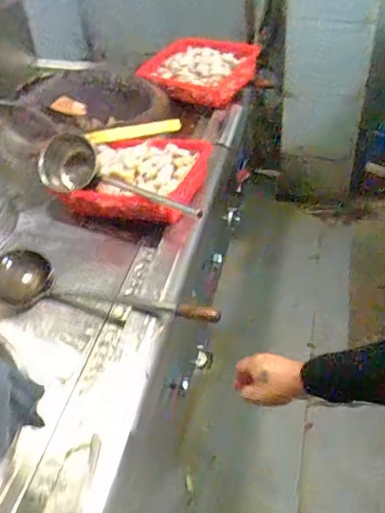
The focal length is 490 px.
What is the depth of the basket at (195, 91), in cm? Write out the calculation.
Edges: (139, 66), (253, 77)
Real span: about 37.3 cm
Span in the image = sqrt((253 - 139)^2 + (77 - 66)^2) = 115 px
Distance = focal length * real span / span in the image = 490 * 37.3 / 115 = 158.9 cm
